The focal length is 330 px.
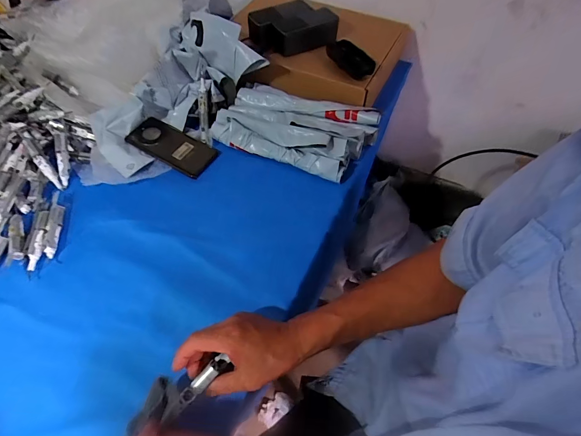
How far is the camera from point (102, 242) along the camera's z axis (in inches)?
20.37

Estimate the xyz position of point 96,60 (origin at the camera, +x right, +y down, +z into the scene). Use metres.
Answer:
(-0.319, -0.259, 0.536)

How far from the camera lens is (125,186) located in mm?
564

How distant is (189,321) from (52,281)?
0.729 ft

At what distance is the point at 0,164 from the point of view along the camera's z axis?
554 millimetres

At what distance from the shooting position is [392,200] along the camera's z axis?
3.246 feet

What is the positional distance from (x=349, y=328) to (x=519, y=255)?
0.198 metres

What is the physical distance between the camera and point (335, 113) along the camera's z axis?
0.602 metres

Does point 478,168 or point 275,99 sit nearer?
point 275,99

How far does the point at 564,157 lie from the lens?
24.3 cm

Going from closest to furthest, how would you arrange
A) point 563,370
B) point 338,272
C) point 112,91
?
point 563,370 < point 112,91 < point 338,272

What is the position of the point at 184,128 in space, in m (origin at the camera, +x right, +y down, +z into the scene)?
(-0.209, -0.175, 0.644)

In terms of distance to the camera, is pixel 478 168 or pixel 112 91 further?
pixel 478 168

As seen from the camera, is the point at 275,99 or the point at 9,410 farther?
the point at 275,99

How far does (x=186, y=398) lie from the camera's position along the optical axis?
1.229 feet

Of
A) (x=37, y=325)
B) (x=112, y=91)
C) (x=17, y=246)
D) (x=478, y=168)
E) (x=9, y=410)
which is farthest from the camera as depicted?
(x=478, y=168)

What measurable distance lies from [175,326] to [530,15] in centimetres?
79.3

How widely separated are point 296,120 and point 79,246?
0.417 m

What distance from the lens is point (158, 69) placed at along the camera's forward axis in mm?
624

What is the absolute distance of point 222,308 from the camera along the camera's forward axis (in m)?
0.463

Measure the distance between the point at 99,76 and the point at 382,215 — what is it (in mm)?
788

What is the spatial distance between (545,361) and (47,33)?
1010mm

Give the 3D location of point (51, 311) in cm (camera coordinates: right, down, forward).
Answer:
(-33.9, 13.3, 46.3)
